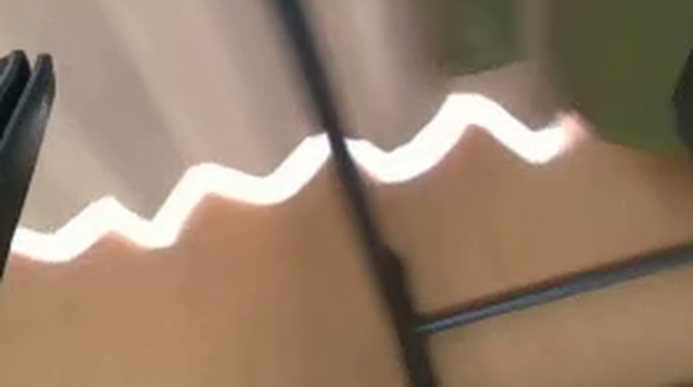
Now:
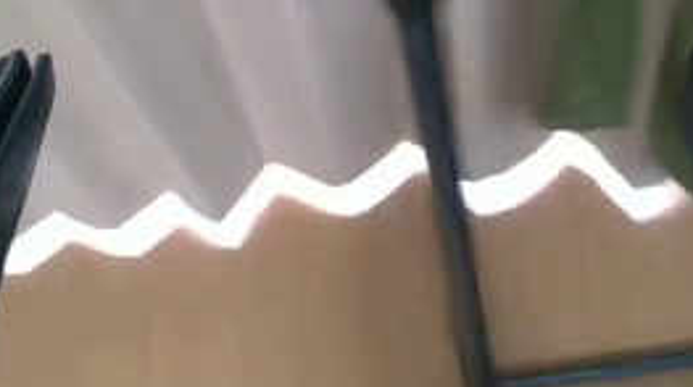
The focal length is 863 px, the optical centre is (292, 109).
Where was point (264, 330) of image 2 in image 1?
[201, 311]
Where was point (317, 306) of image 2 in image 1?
[248, 282]
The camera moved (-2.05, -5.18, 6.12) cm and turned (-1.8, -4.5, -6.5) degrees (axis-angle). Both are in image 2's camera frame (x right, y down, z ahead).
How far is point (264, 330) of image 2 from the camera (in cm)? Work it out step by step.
Match in image 1: (201, 311)
Lens distortion: small
With the camera's turn undone = (201, 311) rotated by (1.8, 4.5, 6.5) degrees = (249, 274)
Parallax in y = 274 - 330 = -56 px
Pixels from centre = 274 - 109 = 165 px
Depth = (focal length × move down - pixels from centre × move ahead) / parallax = (863 × (-5.18) - 165 × 6.12) / (-56) = (-4470.34 - 1009.8) / (-56) = -5480.14 / (-56) = 97.9 cm
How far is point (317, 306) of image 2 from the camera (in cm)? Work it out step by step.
Match in image 1: (248, 282)
Lens distortion: small
With the camera's turn undone = (248, 282) rotated by (1.8, 4.5, 6.5) degrees = (298, 252)
Parallax in y = 252 - 306 = -54 px
Pixels from centre = 252 - 109 = 143 px
Depth = (focal length × move down - pixels from centre × move ahead) / parallax = (863 × (-5.18) - 143 × 6.12) / (-54) = (-4470.34 - 875.16) / (-54) = -5345.5 / (-54) = 99.0 cm
